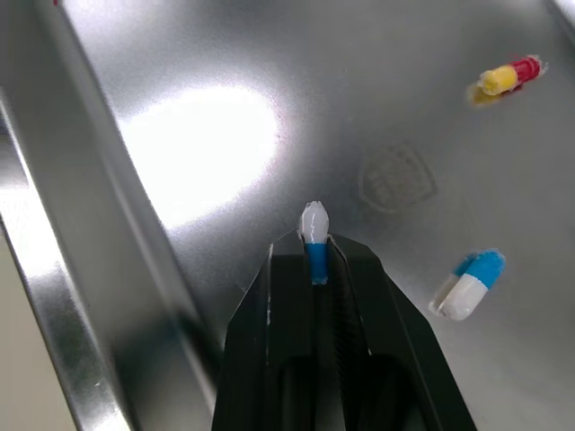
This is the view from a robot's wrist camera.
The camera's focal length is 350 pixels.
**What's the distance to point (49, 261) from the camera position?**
roughly 8.1 cm

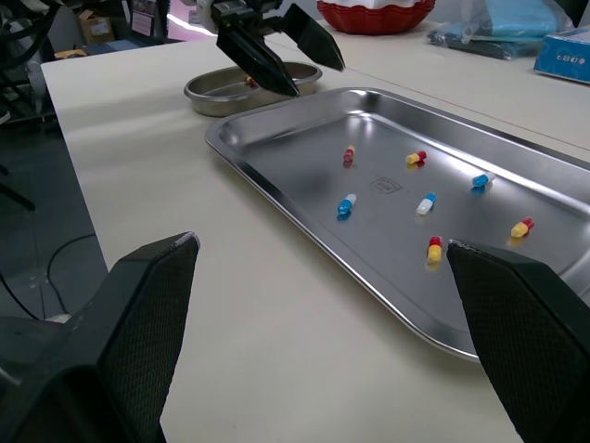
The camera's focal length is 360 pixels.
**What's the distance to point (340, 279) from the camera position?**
roughly 20.8 cm

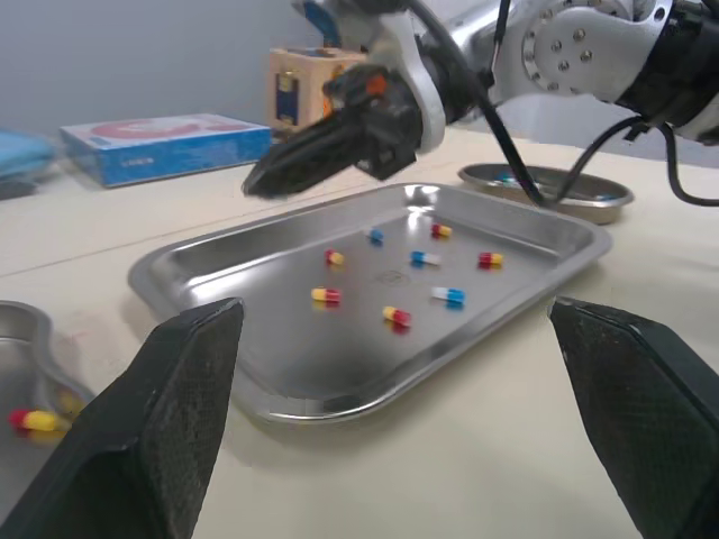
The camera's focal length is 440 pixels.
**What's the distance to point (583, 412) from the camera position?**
roughly 8.9 cm

